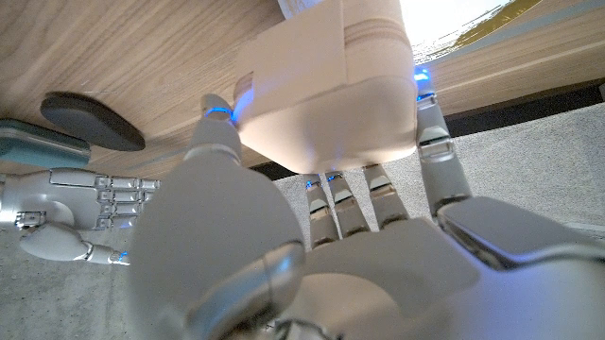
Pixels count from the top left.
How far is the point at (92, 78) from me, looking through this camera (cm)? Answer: 26 cm from the camera.
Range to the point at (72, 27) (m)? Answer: Roughly 0.20 m from the viewpoint.
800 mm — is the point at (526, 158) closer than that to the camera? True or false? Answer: true
